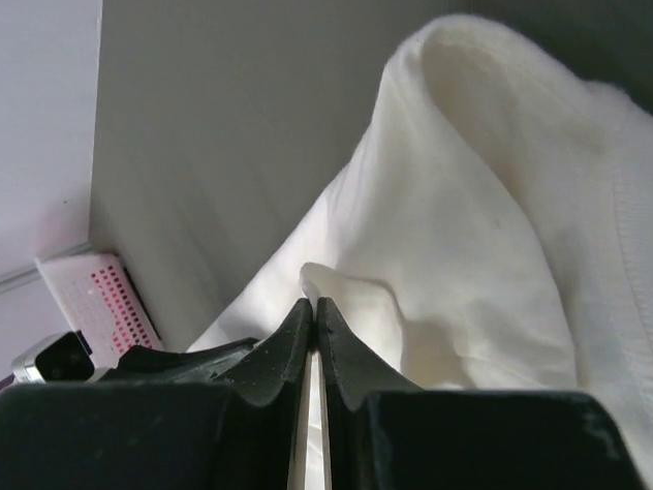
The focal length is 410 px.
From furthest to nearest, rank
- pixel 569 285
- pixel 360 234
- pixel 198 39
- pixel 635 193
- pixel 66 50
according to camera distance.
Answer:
1. pixel 66 50
2. pixel 198 39
3. pixel 360 234
4. pixel 569 285
5. pixel 635 193

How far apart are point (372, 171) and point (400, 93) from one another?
0.096 feet

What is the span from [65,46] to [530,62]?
34.5 centimetres

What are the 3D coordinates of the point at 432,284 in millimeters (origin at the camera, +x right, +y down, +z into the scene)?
(38, 14, 145)

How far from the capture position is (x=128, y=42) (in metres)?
0.273

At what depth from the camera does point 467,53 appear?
10.1 centimetres

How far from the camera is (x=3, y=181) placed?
18.51 inches

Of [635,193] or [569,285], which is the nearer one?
[635,193]

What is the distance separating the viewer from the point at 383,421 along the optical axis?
3.2cm

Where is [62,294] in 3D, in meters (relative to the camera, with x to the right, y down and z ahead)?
(-0.380, 0.071, 0.575)

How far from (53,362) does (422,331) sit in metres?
0.283

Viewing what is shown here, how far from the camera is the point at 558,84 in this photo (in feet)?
0.297

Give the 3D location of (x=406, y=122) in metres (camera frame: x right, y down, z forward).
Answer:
(0.023, -0.035, 0.117)

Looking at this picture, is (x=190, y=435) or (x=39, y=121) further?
(x=39, y=121)

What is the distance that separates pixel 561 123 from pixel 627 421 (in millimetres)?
85

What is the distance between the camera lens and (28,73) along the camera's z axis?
318 mm

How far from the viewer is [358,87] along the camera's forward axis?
0.142m

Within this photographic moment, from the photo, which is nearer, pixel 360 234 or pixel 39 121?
pixel 360 234

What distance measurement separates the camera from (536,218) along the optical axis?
0.108 metres

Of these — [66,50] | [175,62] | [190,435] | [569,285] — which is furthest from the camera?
[66,50]

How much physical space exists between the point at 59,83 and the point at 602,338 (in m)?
0.421

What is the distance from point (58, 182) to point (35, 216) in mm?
129

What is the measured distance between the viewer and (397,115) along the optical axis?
0.117 metres
